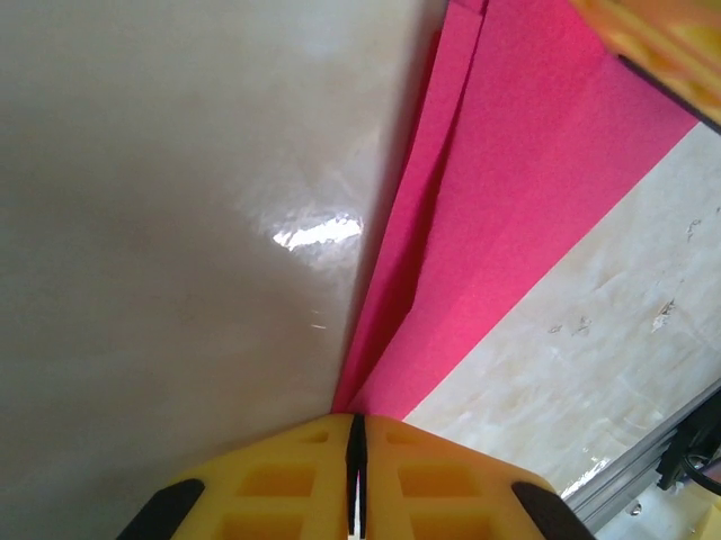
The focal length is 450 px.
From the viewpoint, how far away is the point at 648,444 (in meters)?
0.264

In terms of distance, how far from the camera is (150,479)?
7.1cm

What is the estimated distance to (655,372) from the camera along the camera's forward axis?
0.665ft

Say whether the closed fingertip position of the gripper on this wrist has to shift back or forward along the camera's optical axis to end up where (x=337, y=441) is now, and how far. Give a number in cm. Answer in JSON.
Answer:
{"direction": "back", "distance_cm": 1.7}

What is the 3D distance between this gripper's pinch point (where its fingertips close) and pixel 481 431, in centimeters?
5.3

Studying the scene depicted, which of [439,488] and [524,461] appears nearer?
[439,488]

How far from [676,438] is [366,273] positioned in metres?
0.330

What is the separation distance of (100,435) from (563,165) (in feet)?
0.315

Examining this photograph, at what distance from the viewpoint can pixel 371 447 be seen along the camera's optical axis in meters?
0.075

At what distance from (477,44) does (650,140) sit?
2.58 inches

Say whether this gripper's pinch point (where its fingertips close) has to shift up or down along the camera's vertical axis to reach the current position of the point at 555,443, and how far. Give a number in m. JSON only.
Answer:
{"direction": "down", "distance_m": 0.032}

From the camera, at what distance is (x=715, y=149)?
0.131 metres

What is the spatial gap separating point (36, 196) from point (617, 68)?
9.9cm

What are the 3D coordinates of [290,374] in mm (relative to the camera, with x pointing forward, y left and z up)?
(78, 11, -18)

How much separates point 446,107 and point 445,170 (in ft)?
0.033

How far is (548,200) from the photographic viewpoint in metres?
0.094

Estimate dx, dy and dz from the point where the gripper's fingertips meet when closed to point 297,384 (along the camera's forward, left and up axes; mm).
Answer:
(-14, 11, 14)

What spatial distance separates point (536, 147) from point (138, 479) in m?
0.090

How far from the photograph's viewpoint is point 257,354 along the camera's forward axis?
0.235 feet

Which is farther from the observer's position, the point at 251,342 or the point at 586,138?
the point at 586,138

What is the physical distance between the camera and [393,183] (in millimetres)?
71

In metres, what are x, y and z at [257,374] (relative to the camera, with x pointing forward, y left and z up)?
(0.073, 0.016, -0.017)

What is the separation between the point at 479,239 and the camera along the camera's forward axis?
0.087m

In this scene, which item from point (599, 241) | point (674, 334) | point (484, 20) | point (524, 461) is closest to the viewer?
point (484, 20)

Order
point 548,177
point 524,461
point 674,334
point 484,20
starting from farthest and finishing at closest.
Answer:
point 674,334 > point 524,461 > point 548,177 > point 484,20

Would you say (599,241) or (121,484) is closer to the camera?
(121,484)

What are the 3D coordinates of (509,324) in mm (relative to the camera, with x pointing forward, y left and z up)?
(111, -39, -13)
